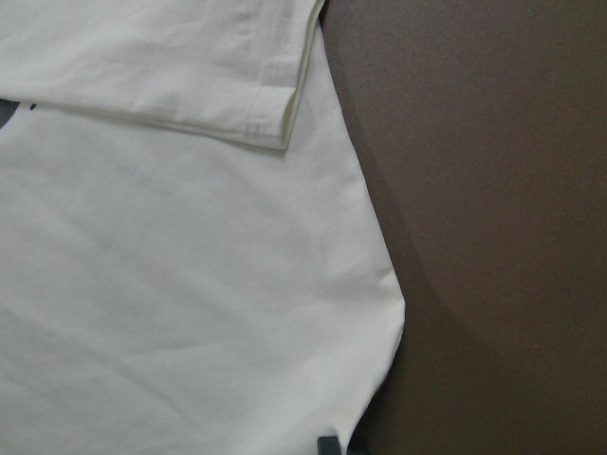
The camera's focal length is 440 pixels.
Pixel (535, 362) appears at a camera distance of 197 mm.
The distance separating pixel (535, 362) and pixel (529, 70) is roughly 133 mm.
Out of pixel (572, 324) and pixel (11, 93), closest to the camera is pixel (572, 324).
Pixel (529, 70) lies at roughly 202 mm from the camera.
The camera sees pixel (238, 92) at a depth of 223 mm.
In camera coordinates, pixel (261, 318) has a depth of 217 mm.
